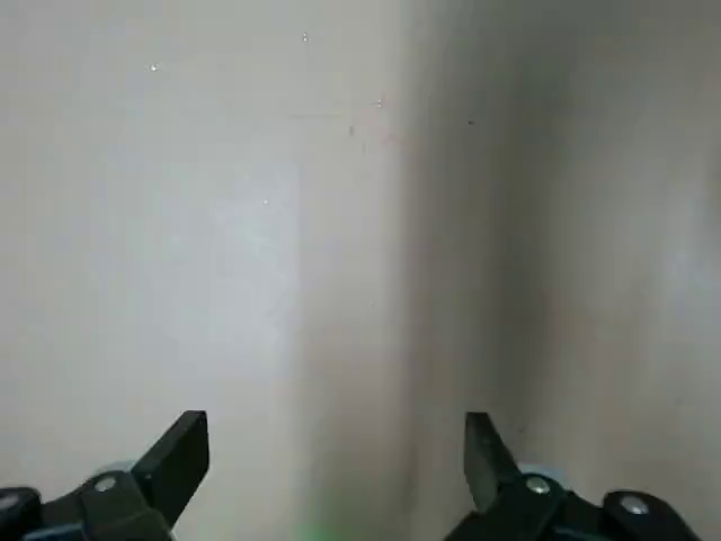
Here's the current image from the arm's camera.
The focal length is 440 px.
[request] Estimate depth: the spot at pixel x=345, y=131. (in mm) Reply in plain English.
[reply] I'd say 469 millimetres.
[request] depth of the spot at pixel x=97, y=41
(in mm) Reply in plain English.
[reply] 442 millimetres.
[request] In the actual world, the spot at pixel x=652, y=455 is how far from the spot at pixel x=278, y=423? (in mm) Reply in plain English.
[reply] Looks like 505 millimetres.
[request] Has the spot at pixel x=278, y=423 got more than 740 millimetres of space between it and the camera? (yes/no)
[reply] no
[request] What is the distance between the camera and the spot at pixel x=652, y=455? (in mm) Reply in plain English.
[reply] The spot at pixel x=652, y=455 sits about 586 millimetres away.
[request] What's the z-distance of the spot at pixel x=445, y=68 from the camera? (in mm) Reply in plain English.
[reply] Looks like 452 millimetres.
